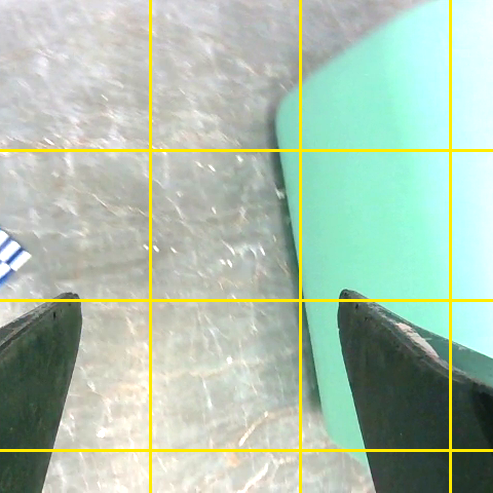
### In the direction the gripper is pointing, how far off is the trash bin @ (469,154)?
About 9.1 cm

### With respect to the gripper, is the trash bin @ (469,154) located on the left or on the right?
Right

